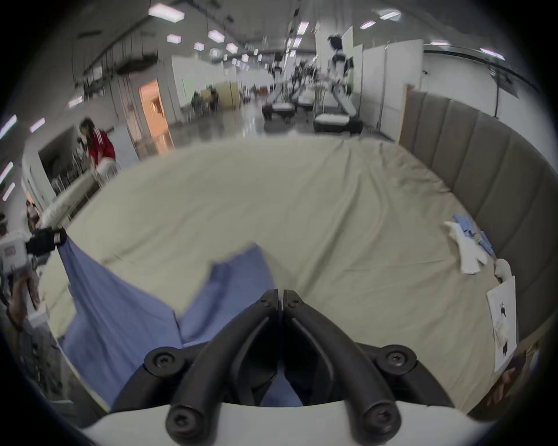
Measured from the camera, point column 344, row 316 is 0.196 metres away.
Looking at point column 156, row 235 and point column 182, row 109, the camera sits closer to point column 156, row 235.
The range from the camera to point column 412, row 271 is 0.223 metres.
